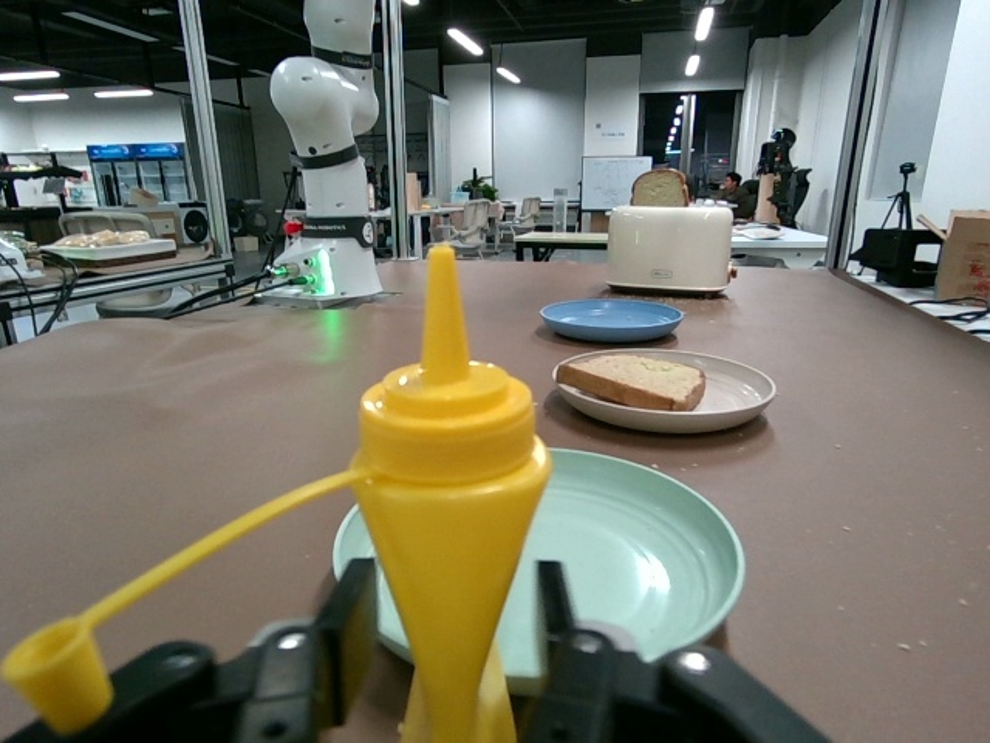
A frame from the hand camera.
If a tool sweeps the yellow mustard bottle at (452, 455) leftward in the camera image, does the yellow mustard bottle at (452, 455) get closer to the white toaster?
no
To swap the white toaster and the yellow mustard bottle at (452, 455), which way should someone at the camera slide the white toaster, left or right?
left
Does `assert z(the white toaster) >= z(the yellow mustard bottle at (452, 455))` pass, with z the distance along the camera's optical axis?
yes
